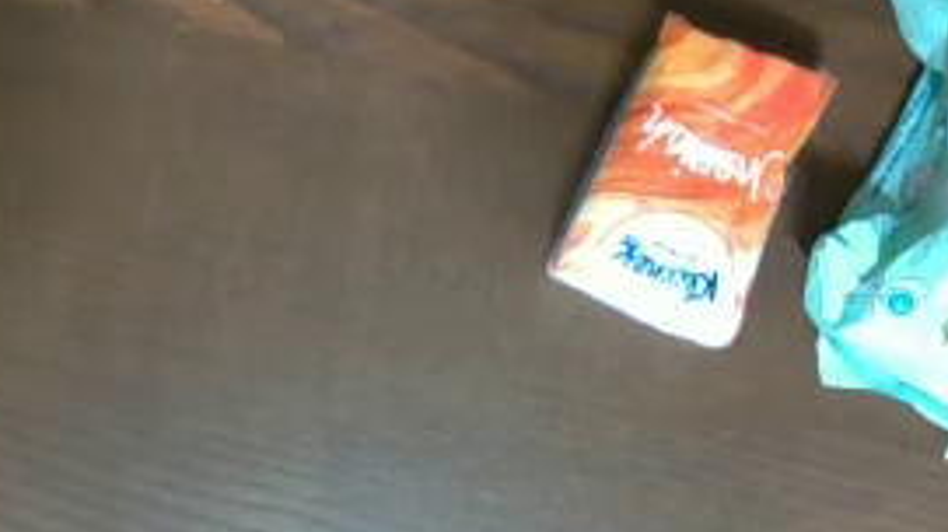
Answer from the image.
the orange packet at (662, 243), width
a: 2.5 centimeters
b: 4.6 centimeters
b
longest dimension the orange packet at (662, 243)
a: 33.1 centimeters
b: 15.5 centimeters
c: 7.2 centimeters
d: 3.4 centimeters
c
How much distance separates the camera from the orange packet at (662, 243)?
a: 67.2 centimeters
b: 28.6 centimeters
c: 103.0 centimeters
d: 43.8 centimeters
b
